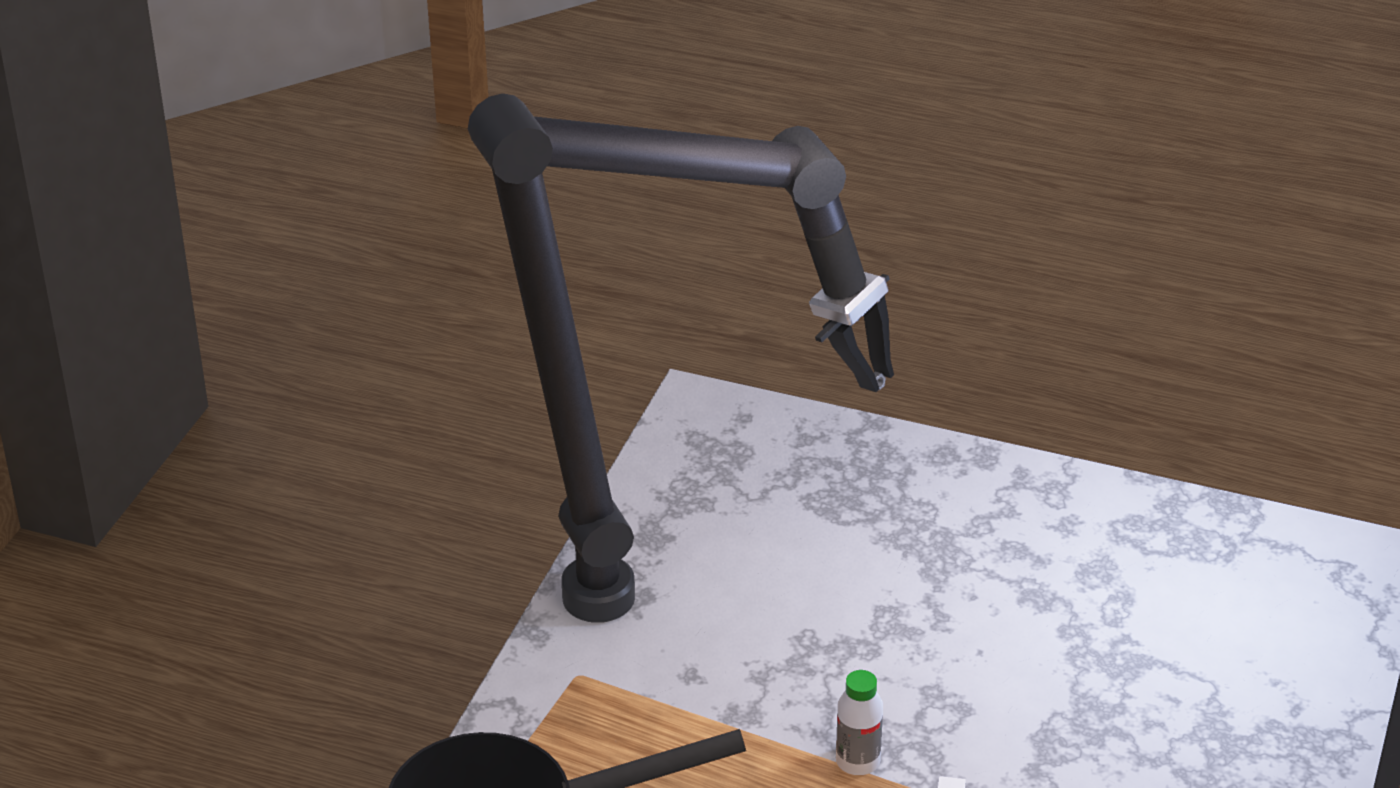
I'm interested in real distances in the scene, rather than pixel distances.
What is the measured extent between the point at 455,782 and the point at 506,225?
1.756 feet

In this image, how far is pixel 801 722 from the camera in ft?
8.903

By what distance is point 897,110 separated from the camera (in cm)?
490.4

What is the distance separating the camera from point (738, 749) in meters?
2.526

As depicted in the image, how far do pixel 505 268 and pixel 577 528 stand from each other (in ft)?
5.944

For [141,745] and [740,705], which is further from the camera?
[141,745]

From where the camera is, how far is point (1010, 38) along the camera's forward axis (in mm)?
5096

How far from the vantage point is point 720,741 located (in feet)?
8.285

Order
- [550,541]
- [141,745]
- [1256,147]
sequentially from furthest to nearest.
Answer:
1. [1256,147]
2. [550,541]
3. [141,745]

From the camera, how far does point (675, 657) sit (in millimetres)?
2787

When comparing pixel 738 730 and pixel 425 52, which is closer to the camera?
pixel 738 730

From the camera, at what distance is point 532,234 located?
250.8 cm

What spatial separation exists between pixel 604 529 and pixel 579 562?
6.8 centimetres

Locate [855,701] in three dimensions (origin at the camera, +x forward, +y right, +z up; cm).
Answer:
(260.6, 14.8, -29.4)

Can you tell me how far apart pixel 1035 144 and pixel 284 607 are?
167.7 cm

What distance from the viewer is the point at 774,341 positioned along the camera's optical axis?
14.348ft

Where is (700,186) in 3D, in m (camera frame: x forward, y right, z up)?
(4.718, 0.001, 0.359)
